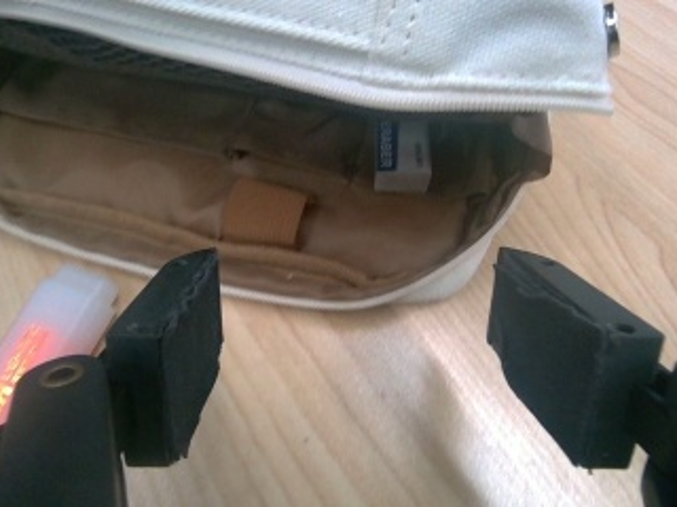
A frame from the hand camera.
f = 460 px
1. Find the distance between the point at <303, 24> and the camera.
101 mm, roughly.
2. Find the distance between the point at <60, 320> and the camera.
134 mm, roughly.
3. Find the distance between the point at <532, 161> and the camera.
143 mm, roughly.
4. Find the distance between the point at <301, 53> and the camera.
105 mm, roughly.
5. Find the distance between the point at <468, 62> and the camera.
95 mm, roughly.
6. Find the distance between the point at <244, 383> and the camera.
138 mm, roughly.
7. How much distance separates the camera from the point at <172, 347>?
Around 69 mm.
